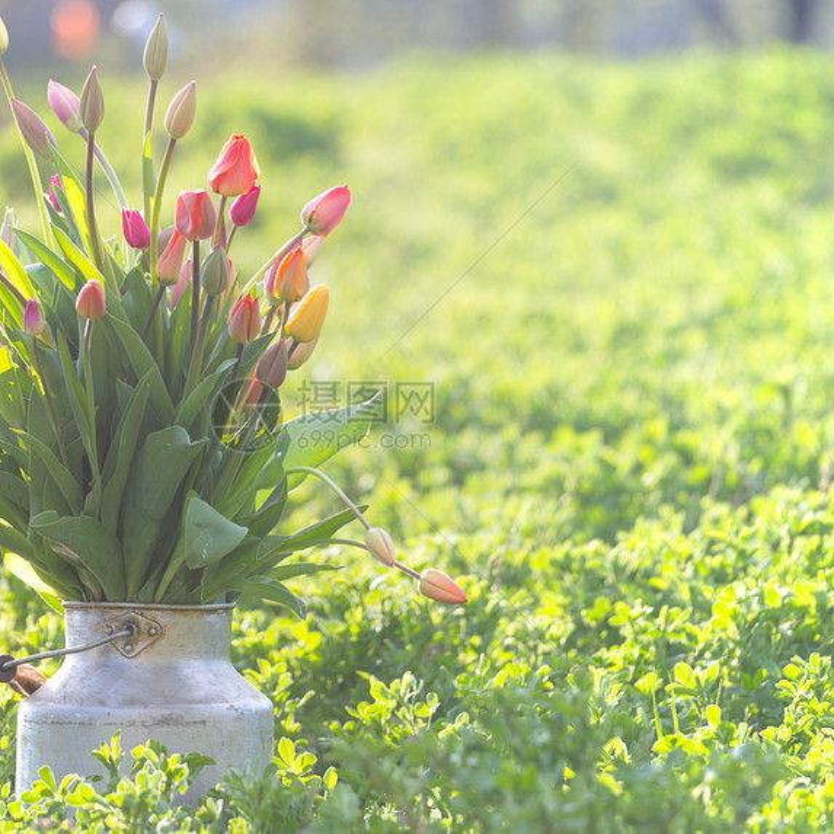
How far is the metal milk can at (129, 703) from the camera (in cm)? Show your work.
Edge pixels: (19, 706), (273, 706)
Actual size ≈ 20.7 cm
Size in the image = 273 - 19 = 254 px
Focal length ≈ 5930 px
Depth = focal length × actual size / size in the image = 5930 × 20.7 / 254 = 483.3 cm
